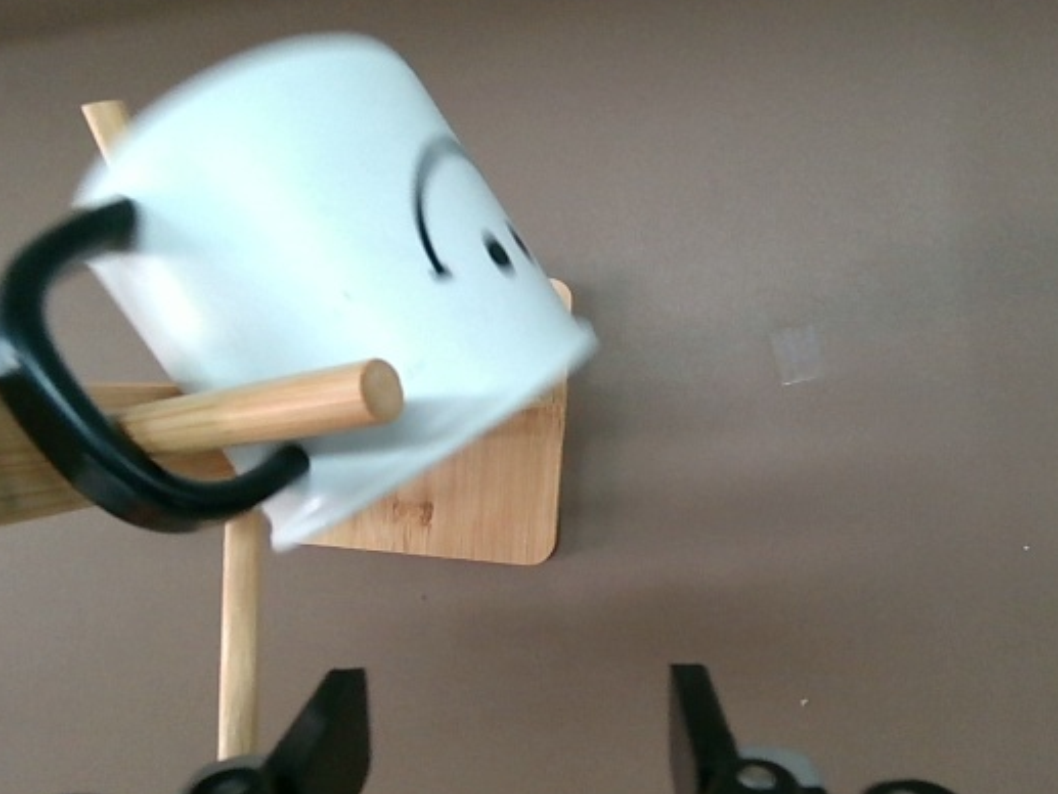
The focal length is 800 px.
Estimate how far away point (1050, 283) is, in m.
0.426
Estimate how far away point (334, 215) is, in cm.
14.7
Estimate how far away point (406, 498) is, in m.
0.452
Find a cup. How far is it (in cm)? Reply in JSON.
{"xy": [318, 232], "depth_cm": 14.6}
